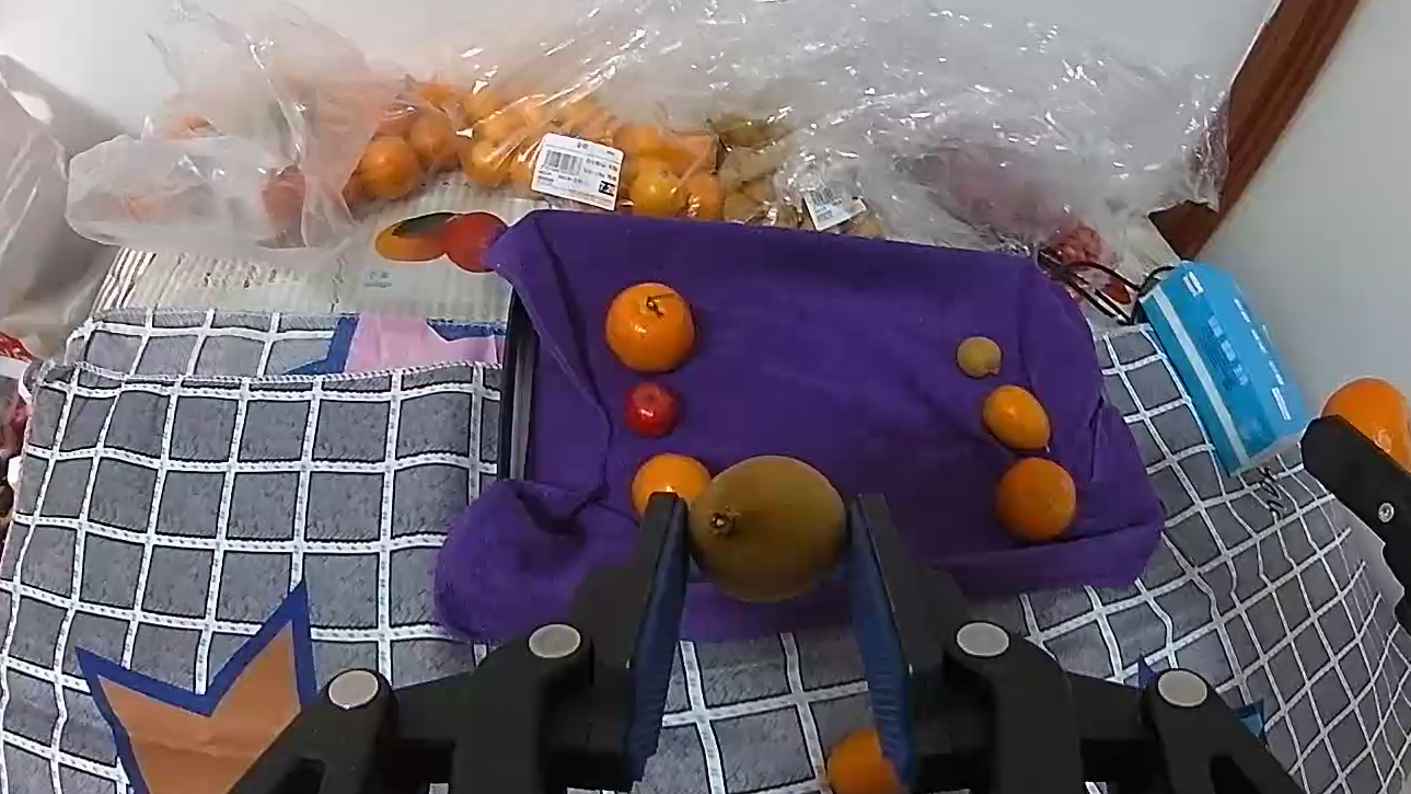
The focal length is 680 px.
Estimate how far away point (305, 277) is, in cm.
31.0
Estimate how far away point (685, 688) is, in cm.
24.1
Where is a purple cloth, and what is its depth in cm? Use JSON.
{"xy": [828, 340], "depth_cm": 37.9}
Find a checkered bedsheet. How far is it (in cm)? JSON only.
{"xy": [1253, 602], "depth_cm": 32.4}
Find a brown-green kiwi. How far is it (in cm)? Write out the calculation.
Position in the image: (766, 528)
Opposite edges: (708, 575), (828, 479)
Apparent span = sqrt((828 - 708)^2 + (575 - 479)^2) = 154 px
Actual span: about 2.6 cm
Distance from the camera = focal length * actual span / apparent span = 680 * 2.6 / 154 = 11.5 cm
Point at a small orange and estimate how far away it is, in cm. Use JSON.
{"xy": [1034, 493], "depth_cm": 30.8}
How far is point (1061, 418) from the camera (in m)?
0.37
